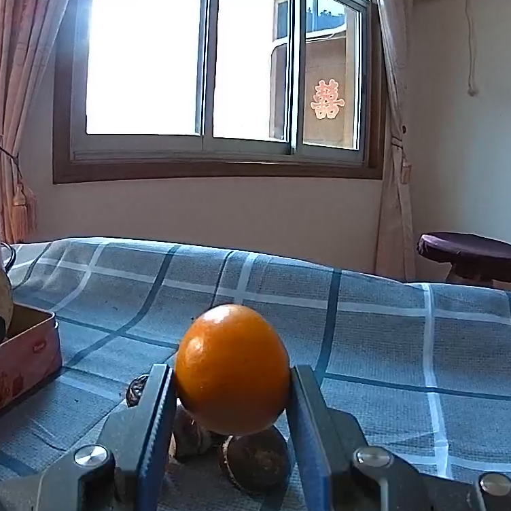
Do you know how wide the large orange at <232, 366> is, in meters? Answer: 0.032
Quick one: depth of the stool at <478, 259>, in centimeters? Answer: 171.4
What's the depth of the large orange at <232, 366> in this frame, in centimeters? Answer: 10.9
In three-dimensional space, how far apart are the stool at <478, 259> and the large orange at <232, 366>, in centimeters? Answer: 199.3
